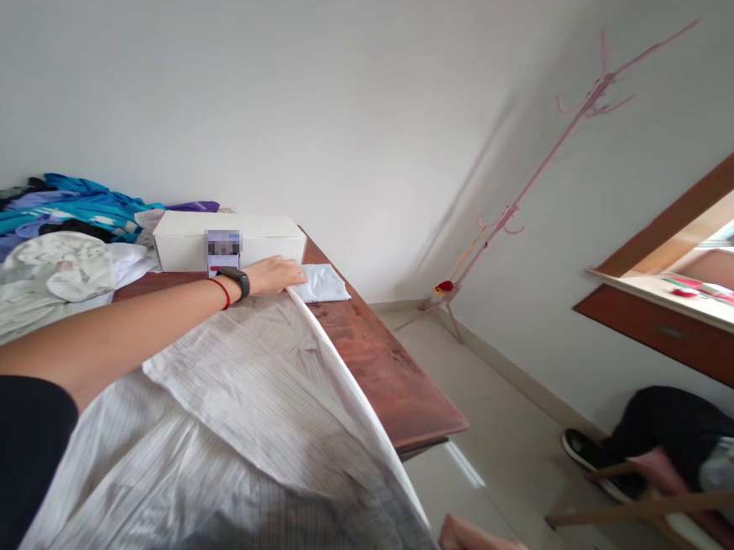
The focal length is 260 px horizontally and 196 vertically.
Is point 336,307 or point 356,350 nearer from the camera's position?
point 356,350

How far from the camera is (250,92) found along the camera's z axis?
952 millimetres

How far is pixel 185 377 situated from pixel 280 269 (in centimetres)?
25.1

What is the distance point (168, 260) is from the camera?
0.52 metres

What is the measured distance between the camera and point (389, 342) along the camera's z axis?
20.38 inches

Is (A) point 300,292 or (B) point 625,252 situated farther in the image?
(B) point 625,252

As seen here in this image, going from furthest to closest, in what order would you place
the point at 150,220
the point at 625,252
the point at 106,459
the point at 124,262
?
the point at 625,252 > the point at 150,220 > the point at 124,262 > the point at 106,459

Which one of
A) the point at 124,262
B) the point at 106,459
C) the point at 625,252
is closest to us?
the point at 106,459

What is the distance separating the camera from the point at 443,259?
5.268 feet

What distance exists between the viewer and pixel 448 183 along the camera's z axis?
50.68 inches

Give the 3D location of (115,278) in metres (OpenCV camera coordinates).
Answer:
(-0.497, 0.009, 0.426)

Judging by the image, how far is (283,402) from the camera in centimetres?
32.4

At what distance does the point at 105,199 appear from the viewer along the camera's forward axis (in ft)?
1.94

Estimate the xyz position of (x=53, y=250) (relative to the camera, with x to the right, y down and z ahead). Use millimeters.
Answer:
(-639, -67, 412)

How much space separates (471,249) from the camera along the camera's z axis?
143.2 centimetres

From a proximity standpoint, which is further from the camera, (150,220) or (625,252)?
(625,252)

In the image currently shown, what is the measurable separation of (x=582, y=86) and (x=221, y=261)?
150.8cm

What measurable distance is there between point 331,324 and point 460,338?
1407 millimetres

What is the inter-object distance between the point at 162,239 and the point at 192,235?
0.06 metres

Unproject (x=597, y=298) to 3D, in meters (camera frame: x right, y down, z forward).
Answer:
(0.878, 0.123, 1.237)

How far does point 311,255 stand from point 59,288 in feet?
1.89

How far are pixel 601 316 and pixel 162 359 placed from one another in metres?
1.49

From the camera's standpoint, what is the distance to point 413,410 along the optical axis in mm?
388
